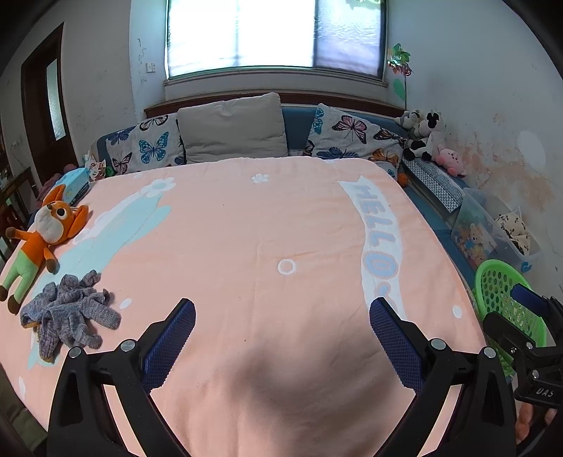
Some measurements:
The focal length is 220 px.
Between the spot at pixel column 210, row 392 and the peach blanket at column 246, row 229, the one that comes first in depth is the spot at pixel column 210, row 392.
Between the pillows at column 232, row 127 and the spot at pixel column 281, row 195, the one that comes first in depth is the spot at pixel column 281, row 195.
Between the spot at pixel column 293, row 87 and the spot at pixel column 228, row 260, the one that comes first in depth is the spot at pixel column 228, row 260.
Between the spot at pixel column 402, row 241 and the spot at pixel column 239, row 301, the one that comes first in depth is the spot at pixel column 239, row 301.
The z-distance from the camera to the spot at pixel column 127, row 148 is 99.2 centimetres.
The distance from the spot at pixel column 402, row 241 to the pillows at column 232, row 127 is 102.9 centimetres.
